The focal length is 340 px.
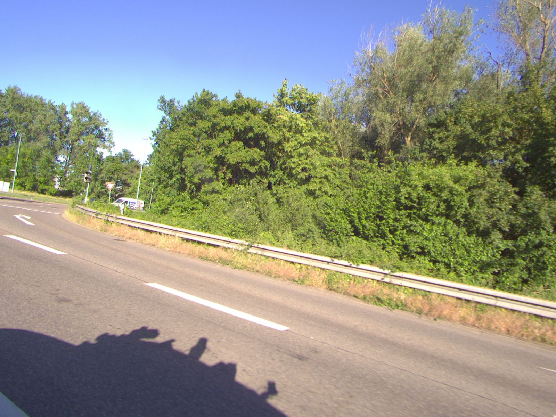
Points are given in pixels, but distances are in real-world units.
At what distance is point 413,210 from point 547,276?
4.13 m

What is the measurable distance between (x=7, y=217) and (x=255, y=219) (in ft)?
36.7

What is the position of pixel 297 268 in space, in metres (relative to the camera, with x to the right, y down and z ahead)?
(0.55, 1.61, 9.51)

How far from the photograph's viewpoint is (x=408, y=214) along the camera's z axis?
11440 millimetres

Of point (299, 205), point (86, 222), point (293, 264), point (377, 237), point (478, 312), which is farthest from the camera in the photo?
point (299, 205)

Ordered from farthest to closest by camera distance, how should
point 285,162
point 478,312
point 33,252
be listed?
point 285,162 > point 33,252 > point 478,312

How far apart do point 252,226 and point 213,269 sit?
6.31m

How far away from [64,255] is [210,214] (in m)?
12.8

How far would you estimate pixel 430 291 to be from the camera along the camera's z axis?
7.65 m

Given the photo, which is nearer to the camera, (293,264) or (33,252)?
(33,252)

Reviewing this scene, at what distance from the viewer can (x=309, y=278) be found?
29.1ft

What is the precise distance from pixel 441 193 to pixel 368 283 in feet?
15.9

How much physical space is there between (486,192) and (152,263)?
10170mm

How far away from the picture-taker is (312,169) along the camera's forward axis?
25.6 metres

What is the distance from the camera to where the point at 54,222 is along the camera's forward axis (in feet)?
53.9

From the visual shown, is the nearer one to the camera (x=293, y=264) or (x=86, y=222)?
(x=293, y=264)

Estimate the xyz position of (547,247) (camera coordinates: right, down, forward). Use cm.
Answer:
(823, 114, 1038)

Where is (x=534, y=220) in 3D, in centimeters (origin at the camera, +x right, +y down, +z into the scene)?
(753, 34, 999)

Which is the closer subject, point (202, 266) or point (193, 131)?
point (202, 266)

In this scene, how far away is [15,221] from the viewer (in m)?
13.8

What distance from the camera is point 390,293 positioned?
26.4ft

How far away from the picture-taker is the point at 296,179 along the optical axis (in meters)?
25.9

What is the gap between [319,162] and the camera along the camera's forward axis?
86.5ft
